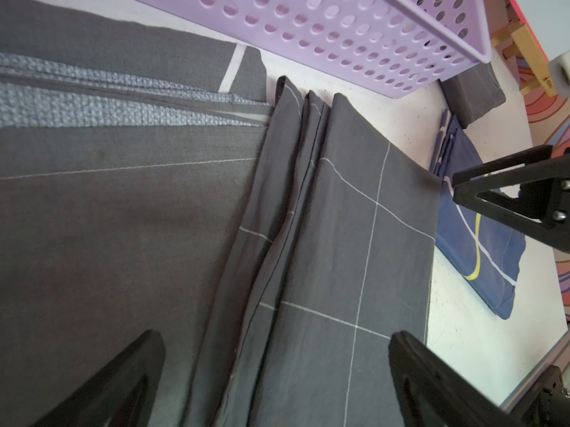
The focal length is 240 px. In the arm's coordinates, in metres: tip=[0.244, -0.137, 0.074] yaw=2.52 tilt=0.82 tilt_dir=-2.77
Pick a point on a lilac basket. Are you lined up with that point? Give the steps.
Lilac basket: at (392, 45)
Where the gripper would land if it went straight down: (227, 316)
Gap right in the image ≈ 0.109 m
Gap up in the image ≈ 0.185 m
Image right, in the arm's axes = (cos(yaw), sin(yaw)) = (cos(2.52), sin(2.52)) = (-0.813, 0.582)
Image up, in the arm's axes = (-sin(yaw), cos(yaw)) = (-0.582, -0.813)
Move = gap right × image right + gap up × image up = 0.109 × (-0.813, 0.582) + 0.185 × (-0.582, -0.813) = (-0.196, -0.087) m
New position = tip + move = (0.244, -0.137) + (-0.196, -0.087) = (0.048, -0.224) m
Length of the move = √((-0.196)² + (-0.087)²) = 0.214 m
Lined up (within 0.02 m)? 0.214 ≥ 0.02, so no
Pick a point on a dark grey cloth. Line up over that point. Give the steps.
Dark grey cloth: at (472, 91)
Where the gripper would land if it went straight down: (227, 316)
Gap right in the image ≈ 0.355 m
Gap up in the image ≈ 0.256 m
Image right, in the arm's axes = (cos(yaw), sin(yaw)) = (cos(2.52), sin(2.52)) = (-0.813, 0.582)
Image up, in the arm's axes = (-sin(yaw), cos(yaw)) = (-0.582, -0.813)
Move = gap right × image right + gap up × image up = 0.355 × (-0.813, 0.582) + 0.256 × (-0.582, -0.813) = (-0.438, -0.002) m
New position = tip + move = (0.244, -0.137) + (-0.438, -0.002) = (-0.194, -0.139) m
Length of the move = √((-0.438)² + (-0.002)²) = 0.438 m
Lined up to begin with (within 0.02 m)? 0.438 ≥ 0.02, so no
